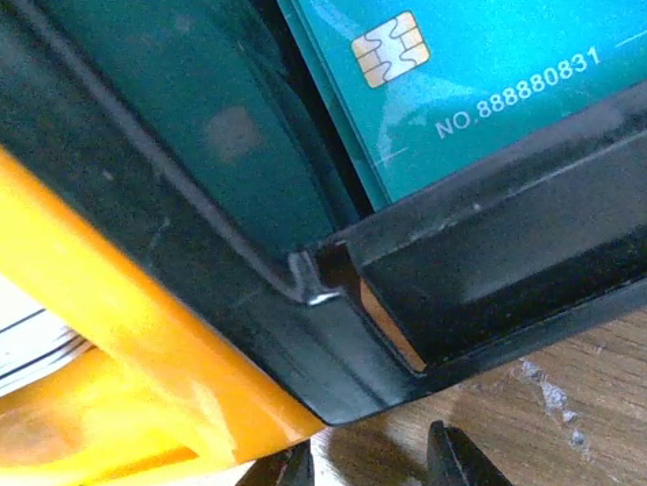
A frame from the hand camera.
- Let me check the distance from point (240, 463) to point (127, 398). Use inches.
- 0.7 inches
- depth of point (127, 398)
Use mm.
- 66 millimeters
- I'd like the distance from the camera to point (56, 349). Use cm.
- 6.0 centimeters
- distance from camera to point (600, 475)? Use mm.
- 84 millimeters
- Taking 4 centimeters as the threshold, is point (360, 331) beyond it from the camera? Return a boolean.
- True
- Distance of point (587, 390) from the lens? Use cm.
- 8.6 centimeters
